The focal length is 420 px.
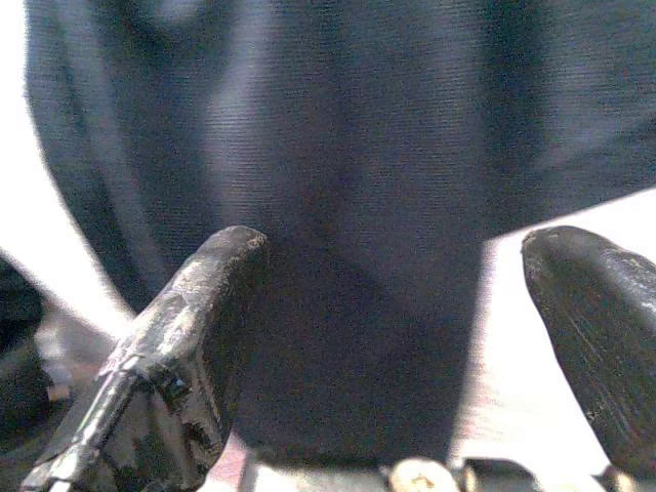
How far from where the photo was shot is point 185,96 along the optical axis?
9.8 cm

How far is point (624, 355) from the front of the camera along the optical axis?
0.066m

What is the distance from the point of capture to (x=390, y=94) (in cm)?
9.3

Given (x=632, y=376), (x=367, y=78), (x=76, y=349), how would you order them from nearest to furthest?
(x=632, y=376) → (x=367, y=78) → (x=76, y=349)

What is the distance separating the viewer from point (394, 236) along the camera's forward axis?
108 millimetres

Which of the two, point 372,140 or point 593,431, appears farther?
point 372,140

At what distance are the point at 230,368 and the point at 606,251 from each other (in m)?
0.070

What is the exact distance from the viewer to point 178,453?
0.061 meters

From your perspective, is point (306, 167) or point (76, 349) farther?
point (76, 349)

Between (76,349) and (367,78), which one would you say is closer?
(367,78)

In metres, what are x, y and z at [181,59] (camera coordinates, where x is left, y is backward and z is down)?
(0.034, -0.096, -0.042)

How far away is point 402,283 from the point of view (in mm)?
113

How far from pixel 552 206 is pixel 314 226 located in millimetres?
61

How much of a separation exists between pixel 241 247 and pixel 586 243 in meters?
0.068

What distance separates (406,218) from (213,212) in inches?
1.94

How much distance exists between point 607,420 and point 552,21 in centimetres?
7.9

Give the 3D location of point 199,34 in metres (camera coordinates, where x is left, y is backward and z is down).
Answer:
(0.029, -0.094, -0.047)

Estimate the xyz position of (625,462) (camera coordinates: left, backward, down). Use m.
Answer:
(-0.046, -0.064, 0.034)

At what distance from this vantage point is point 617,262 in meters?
0.071

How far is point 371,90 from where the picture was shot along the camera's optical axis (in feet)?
0.303

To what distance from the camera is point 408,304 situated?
0.116 m

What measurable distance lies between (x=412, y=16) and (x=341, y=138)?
30 mm

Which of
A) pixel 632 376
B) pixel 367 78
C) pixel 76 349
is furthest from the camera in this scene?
pixel 76 349
